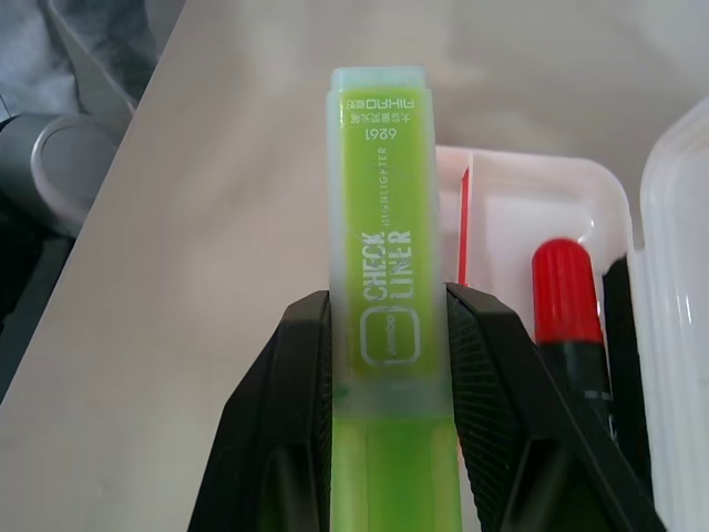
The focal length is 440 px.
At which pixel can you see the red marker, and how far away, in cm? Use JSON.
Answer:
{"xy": [565, 290], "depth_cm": 14.7}

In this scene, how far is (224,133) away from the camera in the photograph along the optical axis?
19.2 cm

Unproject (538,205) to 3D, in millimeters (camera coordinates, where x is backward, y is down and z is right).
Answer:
(-168, -23, 75)

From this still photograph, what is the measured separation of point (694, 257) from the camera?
15.0cm

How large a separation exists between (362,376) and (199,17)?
21.1 centimetres

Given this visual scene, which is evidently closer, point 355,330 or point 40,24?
point 355,330

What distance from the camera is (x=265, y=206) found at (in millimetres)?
177

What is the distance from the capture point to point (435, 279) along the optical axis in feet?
0.30

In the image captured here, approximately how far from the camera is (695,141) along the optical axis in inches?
6.45

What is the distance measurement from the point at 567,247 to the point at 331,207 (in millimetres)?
98

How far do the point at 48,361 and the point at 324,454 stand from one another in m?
0.14

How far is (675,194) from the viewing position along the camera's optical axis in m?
0.16

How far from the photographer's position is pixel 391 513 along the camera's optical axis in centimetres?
8.7

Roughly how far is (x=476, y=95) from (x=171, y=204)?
139 mm

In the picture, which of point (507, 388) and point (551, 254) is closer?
point (507, 388)

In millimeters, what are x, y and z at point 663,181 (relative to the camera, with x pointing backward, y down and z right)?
(-162, -31, 119)

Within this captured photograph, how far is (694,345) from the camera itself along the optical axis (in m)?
0.14

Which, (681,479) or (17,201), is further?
(17,201)
